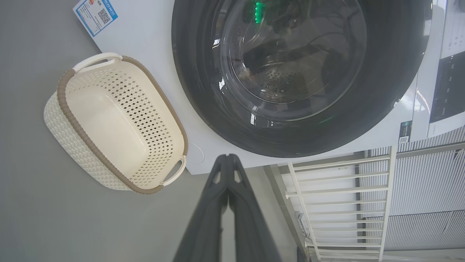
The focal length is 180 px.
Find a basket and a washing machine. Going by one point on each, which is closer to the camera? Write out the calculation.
Basket: pixel (112, 121), depth ≈ 45.2 cm
Washing machine: pixel (300, 80), depth ≈ 40.0 cm
Compare the depths: 40.0 < 45.2
Closer: washing machine
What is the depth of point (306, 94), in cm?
40.7
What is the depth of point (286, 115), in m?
0.436
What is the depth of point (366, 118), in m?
0.354
